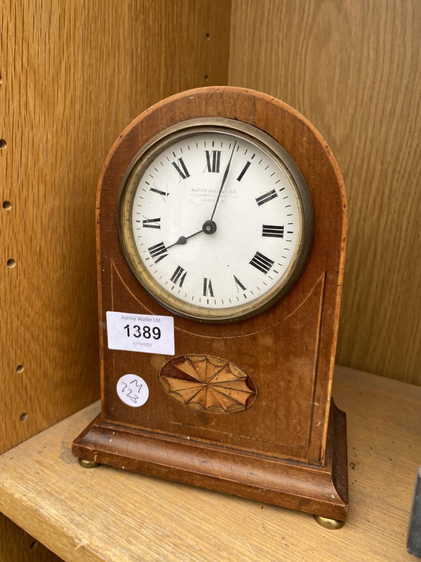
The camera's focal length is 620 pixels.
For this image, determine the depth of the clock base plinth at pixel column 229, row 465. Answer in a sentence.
The clock base plinth at pixel column 229, row 465 appears at a camera distance of 35.3 cm.
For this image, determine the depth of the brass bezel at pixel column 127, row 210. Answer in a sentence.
The brass bezel at pixel column 127, row 210 appears at a camera distance of 34.7 cm.
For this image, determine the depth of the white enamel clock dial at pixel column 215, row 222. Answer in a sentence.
The white enamel clock dial at pixel column 215, row 222 appears at a camera distance of 33.6 cm.
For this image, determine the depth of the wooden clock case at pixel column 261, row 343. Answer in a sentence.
The wooden clock case at pixel column 261, row 343 appears at a camera distance of 34.4 cm.
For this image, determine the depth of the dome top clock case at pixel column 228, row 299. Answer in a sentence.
The dome top clock case at pixel column 228, row 299 appears at a camera distance of 34.2 cm.
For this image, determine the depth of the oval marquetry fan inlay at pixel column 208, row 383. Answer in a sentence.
The oval marquetry fan inlay at pixel column 208, row 383 appears at a camera distance of 35.6 cm.
